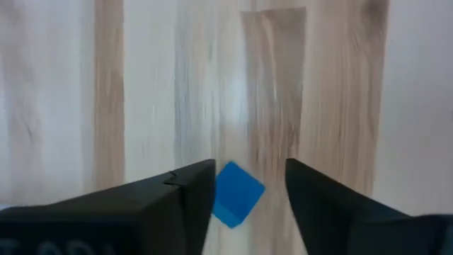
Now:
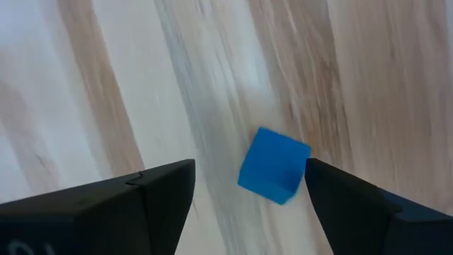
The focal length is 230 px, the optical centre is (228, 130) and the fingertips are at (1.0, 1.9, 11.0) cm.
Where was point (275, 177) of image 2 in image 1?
[230, 204]
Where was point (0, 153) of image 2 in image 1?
out of view
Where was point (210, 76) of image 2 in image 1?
[202, 108]
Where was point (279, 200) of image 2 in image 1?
[230, 224]
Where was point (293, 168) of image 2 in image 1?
[247, 200]
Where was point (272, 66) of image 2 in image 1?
[251, 118]
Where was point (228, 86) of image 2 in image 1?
[214, 120]
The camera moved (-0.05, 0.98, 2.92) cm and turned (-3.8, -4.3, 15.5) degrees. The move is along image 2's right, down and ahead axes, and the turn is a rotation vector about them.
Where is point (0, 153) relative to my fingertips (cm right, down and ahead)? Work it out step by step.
Match in image 1: out of view, so can't triangulate
Depth by eye: about 20.4 cm
Right of the camera: about -20.5 cm
Down from the camera: about 2.1 cm
Offset = (right, down, depth) - fingertips = (-20.5, 2.1, 20.4) - (1.0, 1.9, 11.0) = (-21.5, 0.2, 9.4) cm
Between the fingers? no
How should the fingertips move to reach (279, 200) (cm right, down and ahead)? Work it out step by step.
Match in image 1: (230, 224)
Lens distortion: small
Without the rotation = (230, 224) rotated by (3.8, 4.3, -15.5) degrees = (270, 201)
Parallax in x = 270 - 279 = -9 px, too small to triangulate
Depth by eye: about 12.4 cm
Right of the camera = (x - centre x) * depth / focal length = (279 - 228) * 12.4 / 230 = 2.7 cm
Down from the camera = (y - centre y) * depth / focal length = (200 - 130) * 12.4 / 230 = 3.8 cm
Offset = (right, down, depth) - fingertips = (2.7, 3.8, 12.4) - (1.0, 1.9, 11.0) = (1.7, 1.9, 1.4) cm
Between the fingers? no
